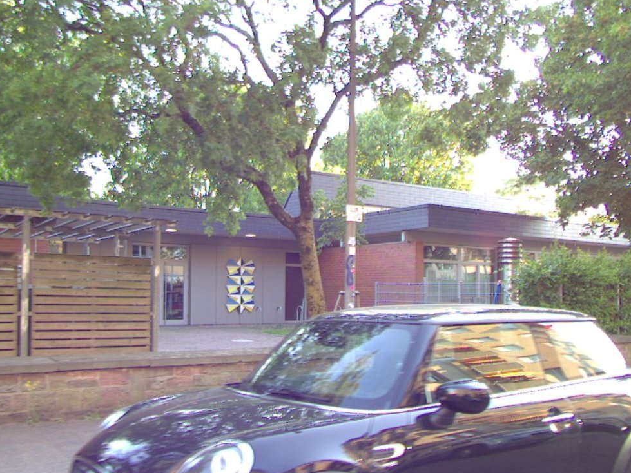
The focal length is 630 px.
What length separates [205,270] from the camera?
71.7 ft

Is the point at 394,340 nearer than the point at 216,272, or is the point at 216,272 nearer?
the point at 394,340

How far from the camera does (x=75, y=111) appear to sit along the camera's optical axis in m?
6.09

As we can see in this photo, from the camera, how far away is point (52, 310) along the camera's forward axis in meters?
8.66

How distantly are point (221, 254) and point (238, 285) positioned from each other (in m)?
1.27

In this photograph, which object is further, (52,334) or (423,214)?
(423,214)

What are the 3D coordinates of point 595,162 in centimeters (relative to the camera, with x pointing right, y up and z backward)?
(710, 179, -1748)

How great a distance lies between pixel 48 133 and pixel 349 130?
379 cm

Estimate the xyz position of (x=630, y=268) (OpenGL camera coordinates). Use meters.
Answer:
(6.45, -0.67, -14.05)

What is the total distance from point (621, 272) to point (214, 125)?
10.1m

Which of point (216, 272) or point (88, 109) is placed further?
point (216, 272)

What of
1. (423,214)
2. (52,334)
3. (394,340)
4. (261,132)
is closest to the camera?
(394,340)

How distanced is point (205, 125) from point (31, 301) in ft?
11.5

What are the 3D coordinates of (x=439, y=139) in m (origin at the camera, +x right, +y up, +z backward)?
(1.91, 1.45, -10.42)

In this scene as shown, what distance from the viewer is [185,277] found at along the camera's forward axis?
849 inches

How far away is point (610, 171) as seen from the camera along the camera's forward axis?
17.4 meters

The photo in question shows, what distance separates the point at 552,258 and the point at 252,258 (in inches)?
485

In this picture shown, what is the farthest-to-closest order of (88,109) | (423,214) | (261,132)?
1. (423,214)
2. (261,132)
3. (88,109)

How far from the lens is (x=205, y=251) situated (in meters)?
21.9

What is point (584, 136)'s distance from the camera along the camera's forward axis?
1930 cm

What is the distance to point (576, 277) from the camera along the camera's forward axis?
12.9 m

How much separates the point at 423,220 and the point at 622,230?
20.6 feet

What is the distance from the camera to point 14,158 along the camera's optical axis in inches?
327
